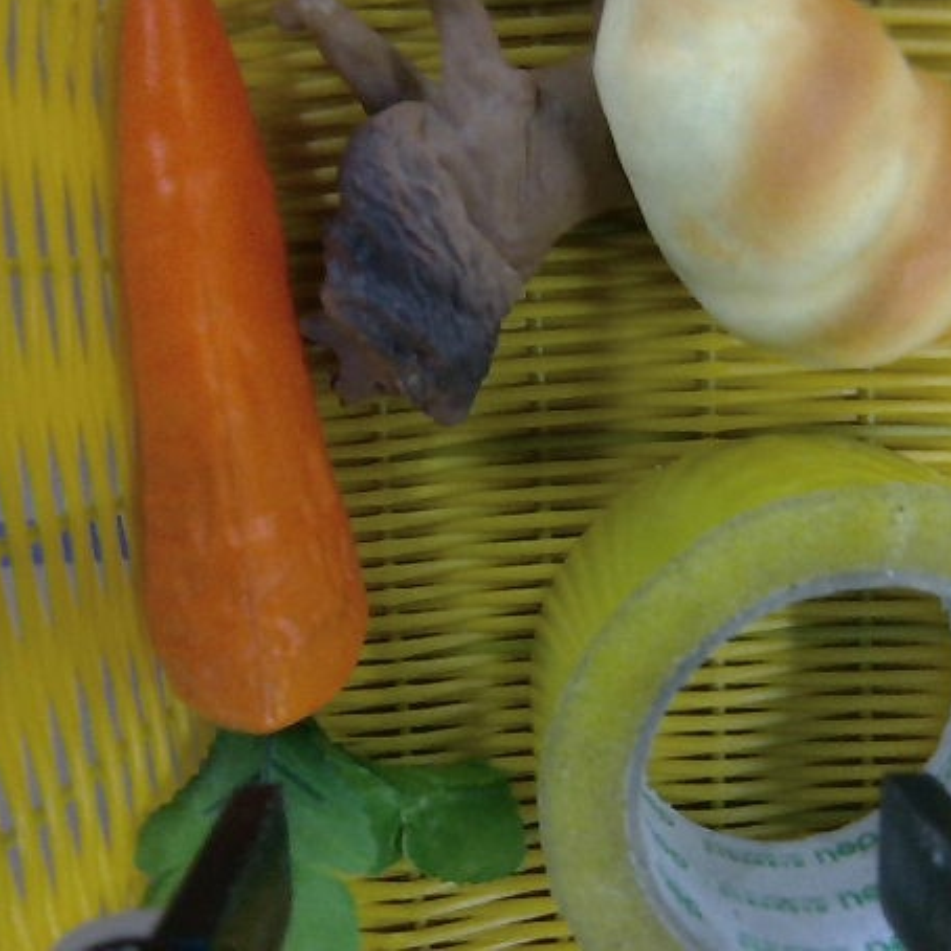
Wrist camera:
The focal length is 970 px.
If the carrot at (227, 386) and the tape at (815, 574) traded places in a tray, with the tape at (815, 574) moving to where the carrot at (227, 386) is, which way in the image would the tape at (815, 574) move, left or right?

Left

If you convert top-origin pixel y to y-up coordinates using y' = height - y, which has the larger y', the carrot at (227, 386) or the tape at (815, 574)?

The carrot

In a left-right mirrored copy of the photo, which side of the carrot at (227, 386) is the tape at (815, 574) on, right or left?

Left

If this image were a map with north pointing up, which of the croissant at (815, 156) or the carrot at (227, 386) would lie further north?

The croissant

